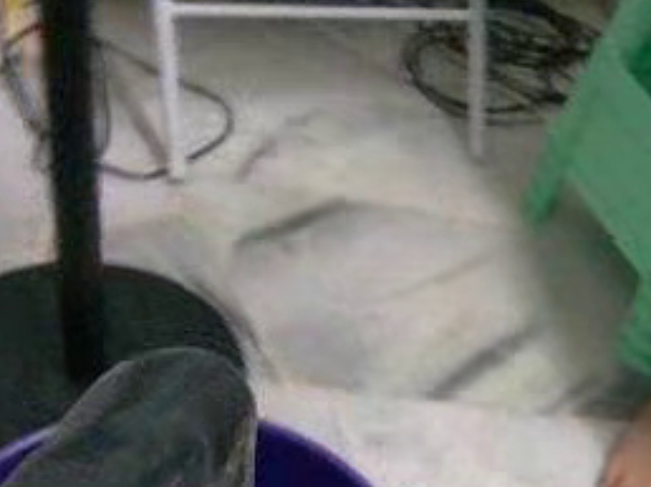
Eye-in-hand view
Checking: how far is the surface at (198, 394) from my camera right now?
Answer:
0.090 m.
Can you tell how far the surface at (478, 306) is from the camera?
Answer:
1.169 m.
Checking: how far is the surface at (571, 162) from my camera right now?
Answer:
1.212 m.
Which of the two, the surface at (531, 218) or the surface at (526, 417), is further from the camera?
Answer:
The surface at (531, 218).
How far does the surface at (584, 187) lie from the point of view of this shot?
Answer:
1.191 m.
